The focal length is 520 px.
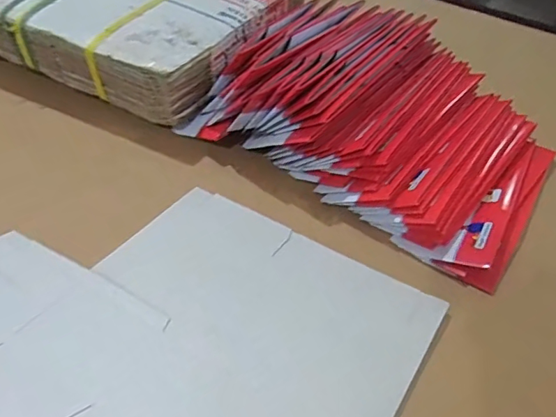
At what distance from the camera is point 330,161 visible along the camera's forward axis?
661mm

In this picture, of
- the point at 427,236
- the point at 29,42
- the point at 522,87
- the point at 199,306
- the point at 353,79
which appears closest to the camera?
the point at 199,306

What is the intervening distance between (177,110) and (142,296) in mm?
287

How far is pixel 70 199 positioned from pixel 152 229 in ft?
0.404

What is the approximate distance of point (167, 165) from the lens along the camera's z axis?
2.422ft

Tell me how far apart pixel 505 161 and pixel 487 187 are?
65mm

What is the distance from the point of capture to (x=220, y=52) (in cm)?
78.4

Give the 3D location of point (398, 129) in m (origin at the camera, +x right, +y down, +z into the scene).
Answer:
(0.161, -0.106, 0.682)

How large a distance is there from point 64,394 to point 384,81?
547mm

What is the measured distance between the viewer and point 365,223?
2.181 ft

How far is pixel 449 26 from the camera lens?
1.296m

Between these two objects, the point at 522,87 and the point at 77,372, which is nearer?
the point at 77,372

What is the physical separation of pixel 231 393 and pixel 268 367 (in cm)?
4.2

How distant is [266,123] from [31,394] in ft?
1.289

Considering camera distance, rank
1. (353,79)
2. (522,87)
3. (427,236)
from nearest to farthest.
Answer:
1. (427,236)
2. (353,79)
3. (522,87)

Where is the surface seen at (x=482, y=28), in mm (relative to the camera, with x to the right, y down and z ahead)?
(504, -443, 1251)

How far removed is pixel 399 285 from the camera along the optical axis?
0.584m

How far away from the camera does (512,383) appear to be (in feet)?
1.660

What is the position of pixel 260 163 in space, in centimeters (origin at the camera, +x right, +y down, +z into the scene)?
(-2.3, -6.3, 74.3)

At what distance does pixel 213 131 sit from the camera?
2.446ft

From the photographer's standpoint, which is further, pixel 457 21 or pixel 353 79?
pixel 457 21

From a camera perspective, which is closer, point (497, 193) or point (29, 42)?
point (497, 193)

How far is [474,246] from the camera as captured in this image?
2.023 feet
